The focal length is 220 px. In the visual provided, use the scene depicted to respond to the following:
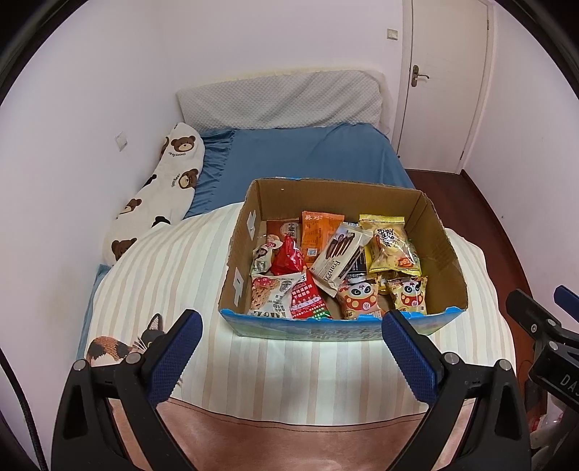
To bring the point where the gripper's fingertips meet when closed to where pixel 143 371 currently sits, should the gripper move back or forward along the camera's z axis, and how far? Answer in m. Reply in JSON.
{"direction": "back", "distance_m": 0.072}

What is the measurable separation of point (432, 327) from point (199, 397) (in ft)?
1.205

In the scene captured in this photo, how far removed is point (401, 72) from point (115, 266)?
1903 millimetres

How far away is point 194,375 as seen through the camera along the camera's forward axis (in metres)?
0.282

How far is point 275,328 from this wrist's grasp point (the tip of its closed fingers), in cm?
14.6

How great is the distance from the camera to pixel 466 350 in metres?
0.274

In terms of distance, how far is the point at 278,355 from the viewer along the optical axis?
0.302 metres

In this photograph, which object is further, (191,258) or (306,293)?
(191,258)

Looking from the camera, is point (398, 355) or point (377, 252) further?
point (377, 252)

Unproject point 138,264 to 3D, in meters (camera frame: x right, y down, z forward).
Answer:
(-0.324, 0.041, 0.396)

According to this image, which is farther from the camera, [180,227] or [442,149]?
[442,149]

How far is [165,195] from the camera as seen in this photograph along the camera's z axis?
0.995 metres

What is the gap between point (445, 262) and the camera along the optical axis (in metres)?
0.295

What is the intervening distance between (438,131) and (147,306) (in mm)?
2187

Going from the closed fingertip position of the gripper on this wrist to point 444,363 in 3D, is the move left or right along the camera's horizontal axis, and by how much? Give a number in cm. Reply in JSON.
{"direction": "right", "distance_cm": 6.0}

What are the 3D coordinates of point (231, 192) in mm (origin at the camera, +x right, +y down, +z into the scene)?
(-292, -259, 1066)

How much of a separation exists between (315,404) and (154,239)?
47.7cm

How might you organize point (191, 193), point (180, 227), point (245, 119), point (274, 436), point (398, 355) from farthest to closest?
1. point (245, 119)
2. point (191, 193)
3. point (180, 227)
4. point (274, 436)
5. point (398, 355)

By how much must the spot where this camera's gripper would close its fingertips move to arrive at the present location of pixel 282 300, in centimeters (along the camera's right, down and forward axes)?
(-1.1, 4.6, 18.9)

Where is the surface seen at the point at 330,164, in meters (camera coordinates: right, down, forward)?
(0.219, -0.425, 1.114)

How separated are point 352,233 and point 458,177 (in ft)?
7.320

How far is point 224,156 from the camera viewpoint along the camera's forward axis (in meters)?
1.260

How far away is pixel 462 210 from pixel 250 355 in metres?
1.960

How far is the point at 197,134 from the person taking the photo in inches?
49.79

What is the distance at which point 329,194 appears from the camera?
389 millimetres

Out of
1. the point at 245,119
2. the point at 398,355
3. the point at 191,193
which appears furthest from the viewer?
the point at 245,119

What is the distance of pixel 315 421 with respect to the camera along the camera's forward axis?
9.79 inches
